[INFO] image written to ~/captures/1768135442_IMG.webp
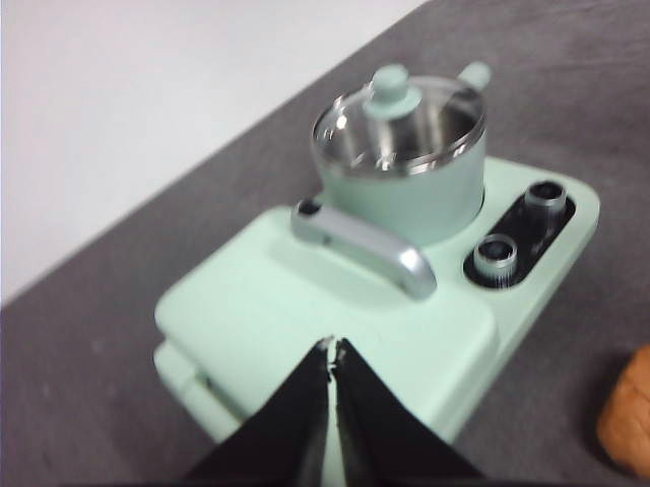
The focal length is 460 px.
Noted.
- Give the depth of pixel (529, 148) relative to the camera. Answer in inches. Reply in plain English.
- That's 22.7 inches.
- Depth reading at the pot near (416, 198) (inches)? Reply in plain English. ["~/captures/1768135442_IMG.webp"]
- Around 14.9 inches.
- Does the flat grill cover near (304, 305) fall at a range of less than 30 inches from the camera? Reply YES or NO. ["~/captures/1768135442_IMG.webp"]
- YES
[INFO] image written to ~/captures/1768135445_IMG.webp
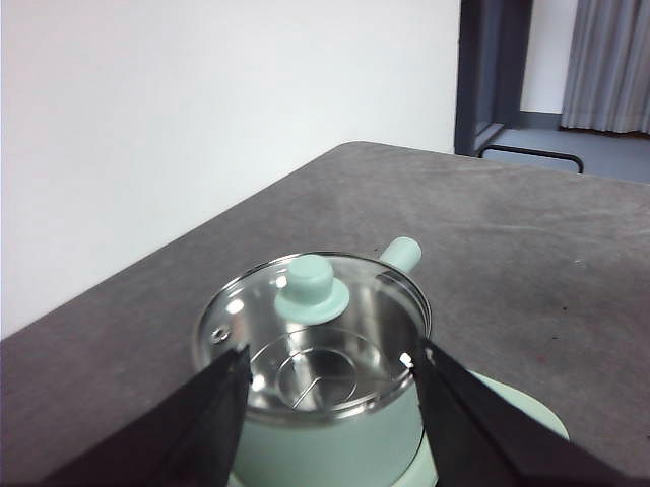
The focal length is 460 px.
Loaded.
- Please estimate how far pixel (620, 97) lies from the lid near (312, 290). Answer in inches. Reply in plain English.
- Around 127.4 inches, point to point.
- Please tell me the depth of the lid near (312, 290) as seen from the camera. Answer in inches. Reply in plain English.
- It's 11.3 inches away.
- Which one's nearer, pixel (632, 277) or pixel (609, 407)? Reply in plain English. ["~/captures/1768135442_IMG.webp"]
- That would be pixel (609, 407).
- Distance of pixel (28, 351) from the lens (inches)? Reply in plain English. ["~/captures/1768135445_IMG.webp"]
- It's 20.5 inches away.
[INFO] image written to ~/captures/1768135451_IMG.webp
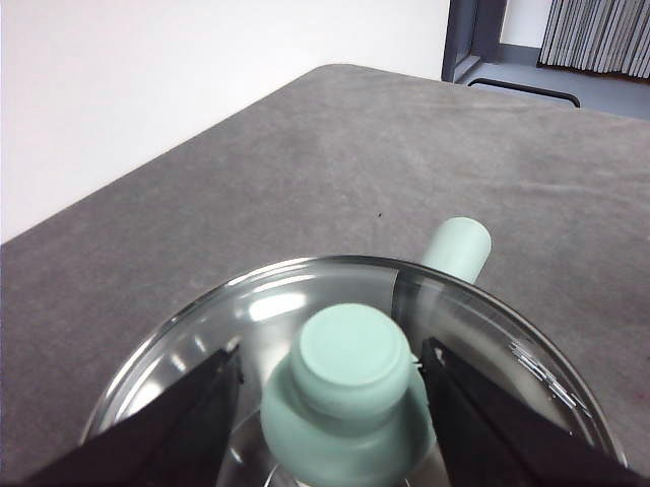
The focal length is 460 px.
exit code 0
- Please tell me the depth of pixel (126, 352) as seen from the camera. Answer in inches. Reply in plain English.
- Approximately 13.4 inches.
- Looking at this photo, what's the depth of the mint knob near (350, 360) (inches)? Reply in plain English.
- Close to 4.4 inches.
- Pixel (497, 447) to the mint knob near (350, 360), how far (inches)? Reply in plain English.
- About 1.6 inches.
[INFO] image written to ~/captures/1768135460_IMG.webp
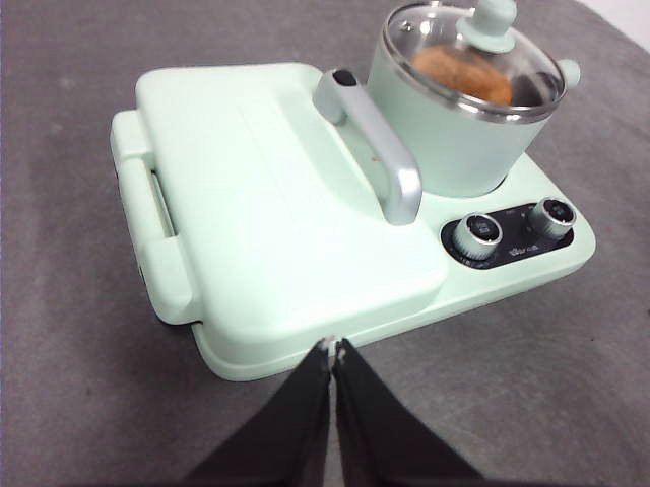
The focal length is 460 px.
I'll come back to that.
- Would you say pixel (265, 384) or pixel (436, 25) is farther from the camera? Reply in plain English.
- Pixel (436, 25).
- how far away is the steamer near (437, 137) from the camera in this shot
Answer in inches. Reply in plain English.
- Somewhere near 14.0 inches.
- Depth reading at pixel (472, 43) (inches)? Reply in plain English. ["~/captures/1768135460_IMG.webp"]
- Maybe 14.4 inches.
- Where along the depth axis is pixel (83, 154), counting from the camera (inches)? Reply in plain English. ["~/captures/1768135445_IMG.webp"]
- It's 22.5 inches away.
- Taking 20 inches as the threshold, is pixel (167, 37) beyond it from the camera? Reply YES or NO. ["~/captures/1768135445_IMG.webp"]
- YES
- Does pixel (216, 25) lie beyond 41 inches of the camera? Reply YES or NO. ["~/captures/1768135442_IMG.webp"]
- NO
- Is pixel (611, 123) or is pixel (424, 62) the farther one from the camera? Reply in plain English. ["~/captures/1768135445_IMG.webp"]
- Pixel (611, 123), by depth.
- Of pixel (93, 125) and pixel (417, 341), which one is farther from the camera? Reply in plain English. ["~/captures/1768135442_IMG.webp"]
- Pixel (93, 125).
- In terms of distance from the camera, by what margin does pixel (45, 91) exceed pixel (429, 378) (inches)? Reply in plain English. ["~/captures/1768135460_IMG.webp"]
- Pixel (45, 91) sits 4.1 inches further back.
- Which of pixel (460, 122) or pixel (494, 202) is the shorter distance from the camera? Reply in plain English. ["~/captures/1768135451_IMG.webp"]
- It's pixel (494, 202).
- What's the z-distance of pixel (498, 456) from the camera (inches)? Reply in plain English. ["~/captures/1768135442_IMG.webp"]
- Its depth is about 13.2 inches.
